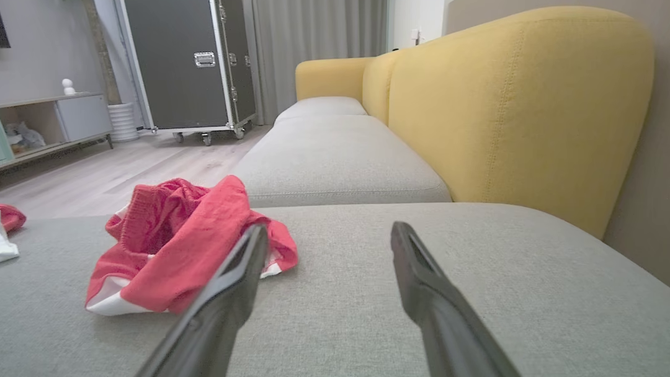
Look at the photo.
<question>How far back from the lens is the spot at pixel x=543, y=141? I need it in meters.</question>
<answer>0.584 m.</answer>
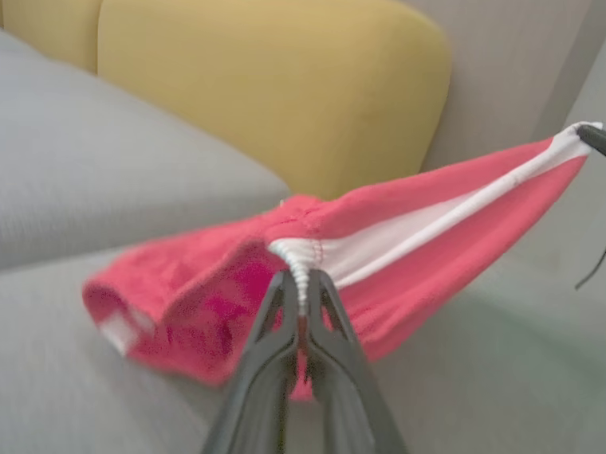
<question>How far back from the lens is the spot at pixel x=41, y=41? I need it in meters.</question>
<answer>1.659 m.</answer>
